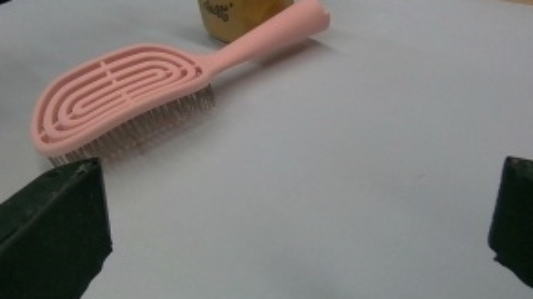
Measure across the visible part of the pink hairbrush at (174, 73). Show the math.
Physical span ≈ 21.2 cm
Edge pixels: (34, 139), (320, 5)
Span in the image = √((320 − 34)² + (139 − 5)²) = 316 px
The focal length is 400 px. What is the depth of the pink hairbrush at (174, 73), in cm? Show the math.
Depth = focal length × physical span ÷ span in the image = 400 × 21.2 ÷ 316 = 26.8 cm
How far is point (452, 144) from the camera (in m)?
0.214
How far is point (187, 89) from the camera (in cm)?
24.6
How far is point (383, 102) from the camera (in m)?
0.251
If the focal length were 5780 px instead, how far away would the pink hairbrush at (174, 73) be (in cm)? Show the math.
Depth = focal length × physical span ÷ span in the image = 5780 × 21.2 ÷ 316 = 387.8 cm
